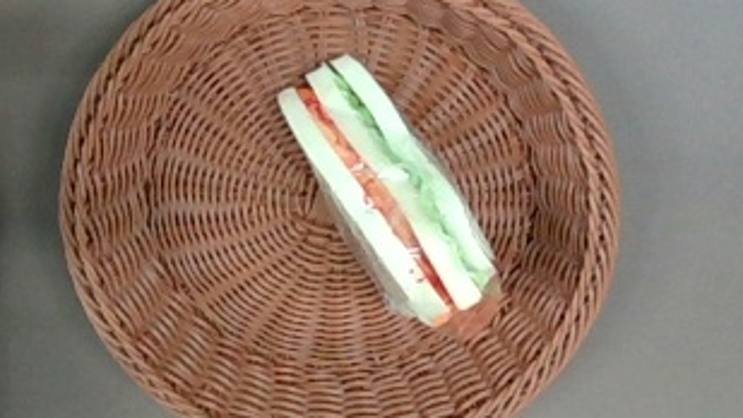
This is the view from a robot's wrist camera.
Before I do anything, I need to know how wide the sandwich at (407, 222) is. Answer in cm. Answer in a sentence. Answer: The sandwich at (407, 222) has a width of 5.3 centimeters.
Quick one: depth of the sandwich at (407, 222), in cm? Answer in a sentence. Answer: From the lens, the sandwich at (407, 222) is about 43.3 centimeters away.
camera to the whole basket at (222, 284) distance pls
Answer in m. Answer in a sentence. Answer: From the lens, the whole basket at (222, 284) is about 0.548 meters away.
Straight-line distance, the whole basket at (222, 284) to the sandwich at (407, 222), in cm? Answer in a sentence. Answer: Going straight from the whole basket at (222, 284) to the sandwich at (407, 222) covers 15.8 centimeters.
